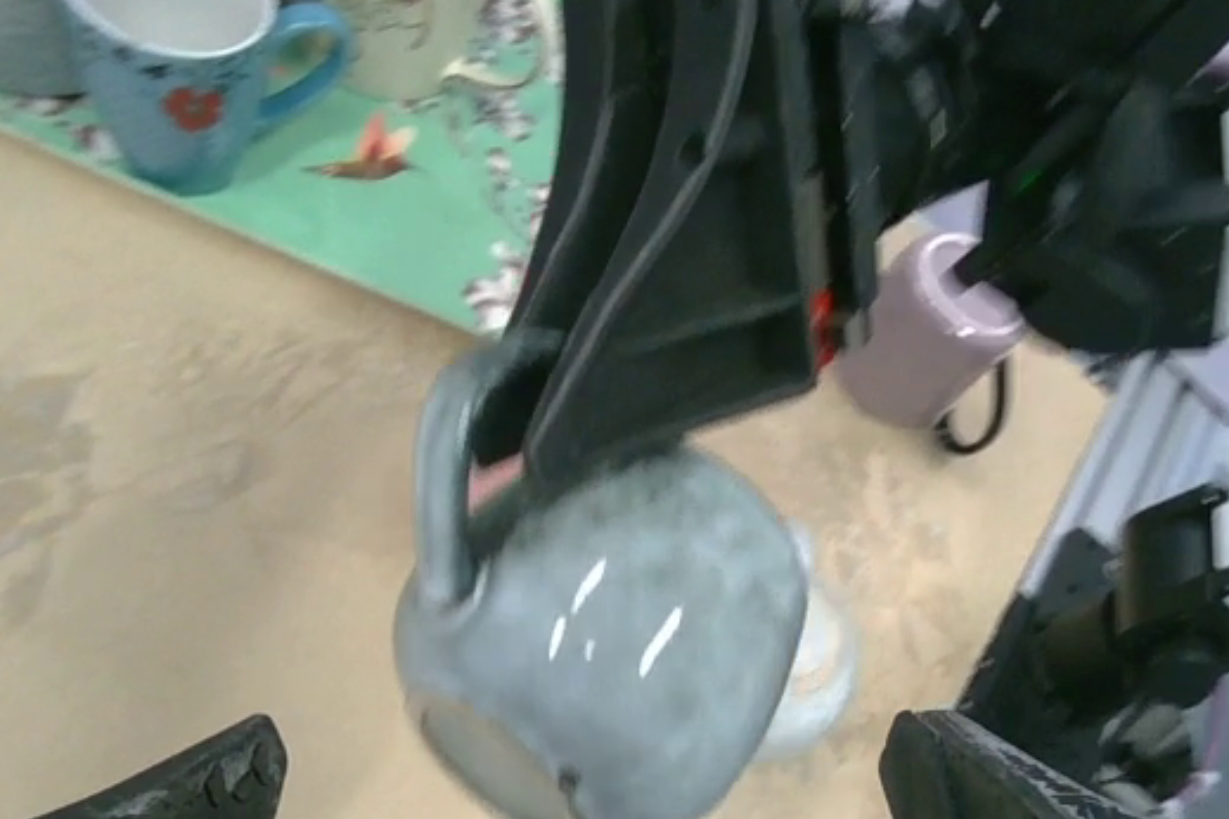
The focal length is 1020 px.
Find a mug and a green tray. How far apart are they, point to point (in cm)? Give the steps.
Mug: pixel (174, 43), depth ≈ 43.8 cm
Green tray: pixel (389, 192), depth ≈ 54.8 cm
Gap across the image ≈ 7.0 cm
Depth gap = 54.8 - 43.8 = 11.0 cm
Total distance = √(gap across the image² + depth gap²) = √(7.0² + 11.0²) = 13.0 cm
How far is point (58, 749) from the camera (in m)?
0.390
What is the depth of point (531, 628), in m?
0.220
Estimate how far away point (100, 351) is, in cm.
45.8
